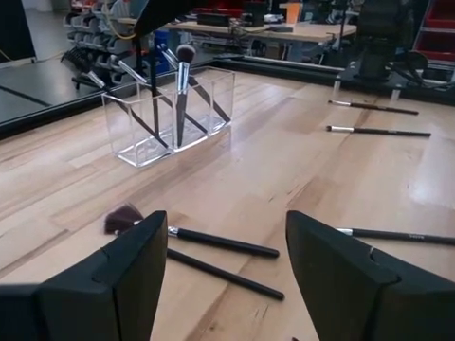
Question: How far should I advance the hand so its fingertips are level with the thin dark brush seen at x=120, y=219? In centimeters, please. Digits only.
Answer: 14.7

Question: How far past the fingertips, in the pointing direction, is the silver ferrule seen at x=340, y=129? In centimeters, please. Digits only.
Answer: 34.9

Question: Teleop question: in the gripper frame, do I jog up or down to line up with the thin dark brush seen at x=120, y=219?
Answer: down

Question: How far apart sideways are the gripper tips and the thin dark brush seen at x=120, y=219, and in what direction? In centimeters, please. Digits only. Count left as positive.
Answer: +8.2

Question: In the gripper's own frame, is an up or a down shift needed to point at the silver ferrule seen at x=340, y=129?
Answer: down

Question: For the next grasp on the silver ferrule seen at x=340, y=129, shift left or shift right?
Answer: right

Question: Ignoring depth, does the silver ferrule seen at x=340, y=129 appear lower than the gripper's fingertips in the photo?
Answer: no

